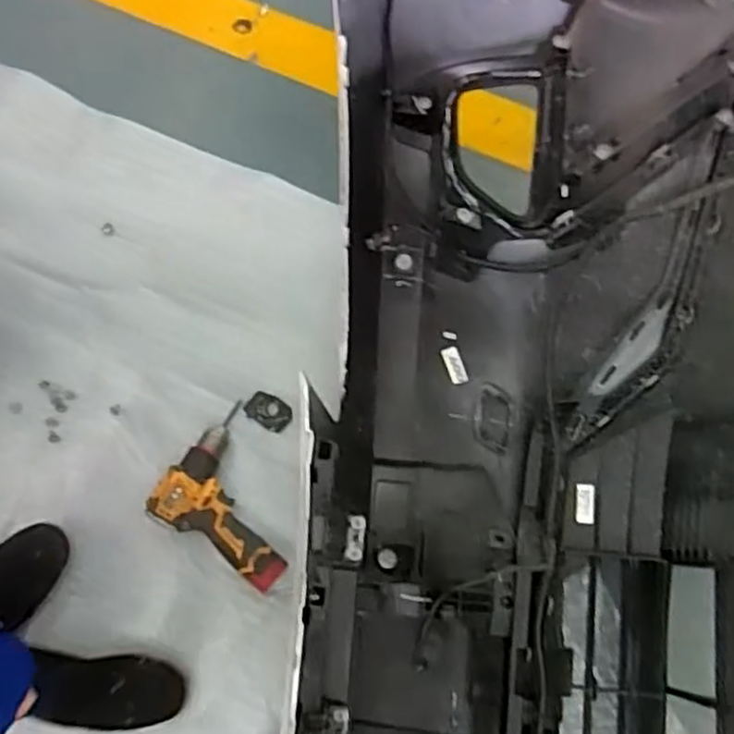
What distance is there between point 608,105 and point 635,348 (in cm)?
31.6

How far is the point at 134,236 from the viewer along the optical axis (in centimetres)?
110.8

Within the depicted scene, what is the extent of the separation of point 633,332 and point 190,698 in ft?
2.429

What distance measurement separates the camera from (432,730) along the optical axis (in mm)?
939

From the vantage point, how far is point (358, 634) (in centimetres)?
96.5

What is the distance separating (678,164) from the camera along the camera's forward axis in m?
0.891

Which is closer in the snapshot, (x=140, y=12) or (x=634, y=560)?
(x=634, y=560)

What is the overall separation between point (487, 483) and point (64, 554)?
0.569m

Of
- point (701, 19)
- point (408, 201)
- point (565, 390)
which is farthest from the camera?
point (565, 390)

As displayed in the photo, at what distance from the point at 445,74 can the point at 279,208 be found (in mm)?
372

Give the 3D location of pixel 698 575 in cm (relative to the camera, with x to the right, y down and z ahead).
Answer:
(51.7, 32.5, 114.7)

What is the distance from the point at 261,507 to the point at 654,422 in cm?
53.3

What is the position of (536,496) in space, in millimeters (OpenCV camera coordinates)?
(213, 163, 924)

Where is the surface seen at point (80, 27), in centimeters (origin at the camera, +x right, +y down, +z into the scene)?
(-47.9, -56.8, 122.8)

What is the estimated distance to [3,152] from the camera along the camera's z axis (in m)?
1.133

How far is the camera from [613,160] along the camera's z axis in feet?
2.842

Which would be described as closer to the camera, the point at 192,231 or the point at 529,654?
the point at 529,654

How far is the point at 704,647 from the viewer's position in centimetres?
108.7

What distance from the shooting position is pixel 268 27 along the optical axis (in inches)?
46.07

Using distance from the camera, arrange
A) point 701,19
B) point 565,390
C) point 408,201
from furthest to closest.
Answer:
point 565,390 → point 408,201 → point 701,19

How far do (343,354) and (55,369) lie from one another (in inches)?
17.26

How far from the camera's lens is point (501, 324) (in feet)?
3.118
